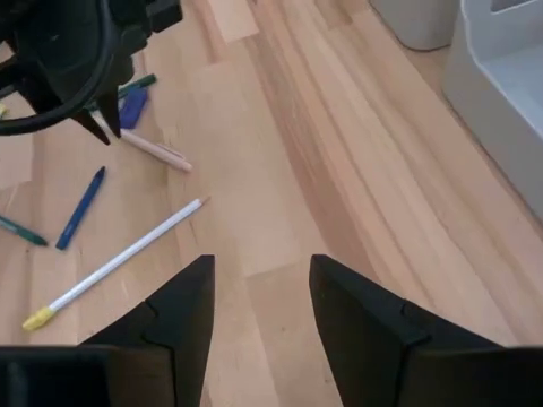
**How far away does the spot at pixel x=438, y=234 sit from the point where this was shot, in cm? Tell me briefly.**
About 28.4 centimeters.

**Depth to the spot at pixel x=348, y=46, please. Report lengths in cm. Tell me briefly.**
Depth: 38.7 centimeters.

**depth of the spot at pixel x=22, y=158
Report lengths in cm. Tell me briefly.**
Looks like 36.3 centimeters.

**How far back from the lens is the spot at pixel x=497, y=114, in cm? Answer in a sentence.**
The spot at pixel x=497, y=114 sits about 28.1 centimeters away.

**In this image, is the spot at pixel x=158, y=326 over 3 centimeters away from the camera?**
Yes.

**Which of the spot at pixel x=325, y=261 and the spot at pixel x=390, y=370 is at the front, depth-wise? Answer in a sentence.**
The nearer one is the spot at pixel x=390, y=370.

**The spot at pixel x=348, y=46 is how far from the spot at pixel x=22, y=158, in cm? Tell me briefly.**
About 36.4 centimeters, straight-line.

